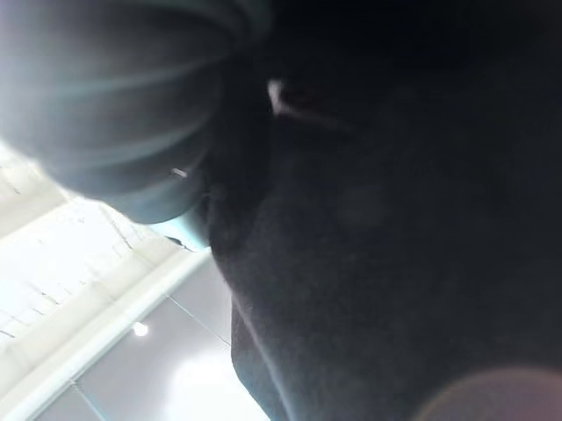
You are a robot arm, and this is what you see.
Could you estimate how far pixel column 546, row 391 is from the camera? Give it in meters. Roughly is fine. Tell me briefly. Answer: I'd estimate 0.10 m.
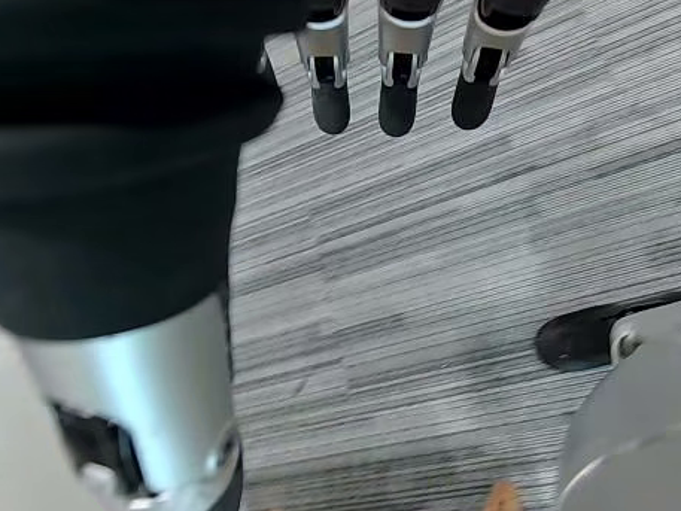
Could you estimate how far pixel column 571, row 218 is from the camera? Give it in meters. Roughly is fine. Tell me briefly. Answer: I'd estimate 0.57 m.
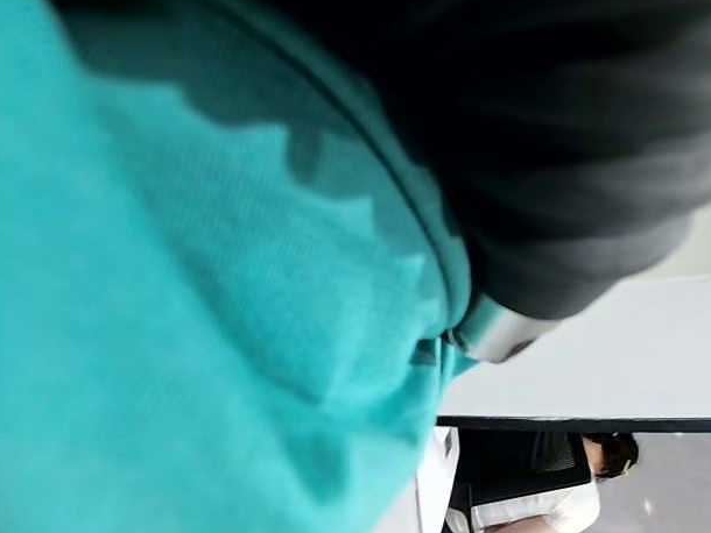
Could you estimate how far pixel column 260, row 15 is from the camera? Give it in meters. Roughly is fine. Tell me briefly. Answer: I'd estimate 0.07 m.
